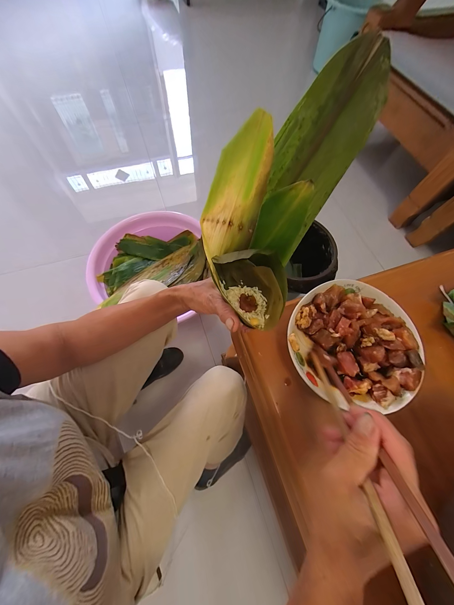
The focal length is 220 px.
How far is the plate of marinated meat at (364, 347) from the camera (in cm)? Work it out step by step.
Edges: (287, 345), (423, 345)
Physical span ≈ 19.1 cm
Span in the image = 423 − 287 = 136 px
Depth = focal length × physical span / span in the image = 220 × 19.1 / 136 = 30.9 cm
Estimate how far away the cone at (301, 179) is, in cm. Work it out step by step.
Edges: (380, 32), (239, 318)
Physical span ≈ 29.2 cm
Span in the image = √((380 − 239)² + (318 − 32)²) = 319 px
Depth = focal length × physical span / span in the image = 220 × 29.2 / 319 = 20.1 cm
